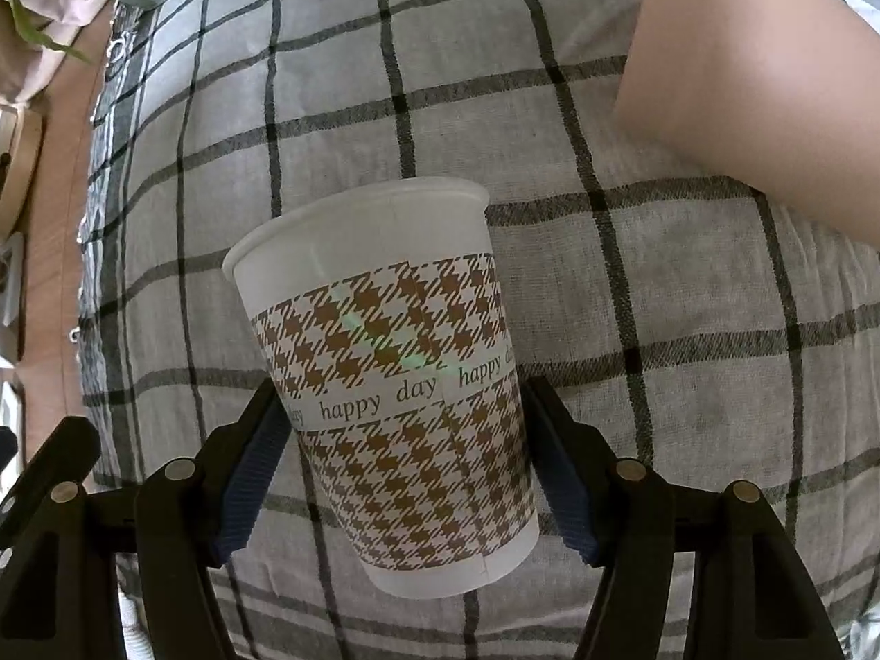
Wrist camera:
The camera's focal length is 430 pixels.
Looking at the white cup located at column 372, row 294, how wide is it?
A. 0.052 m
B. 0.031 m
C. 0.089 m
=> A
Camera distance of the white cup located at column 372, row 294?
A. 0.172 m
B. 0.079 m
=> B
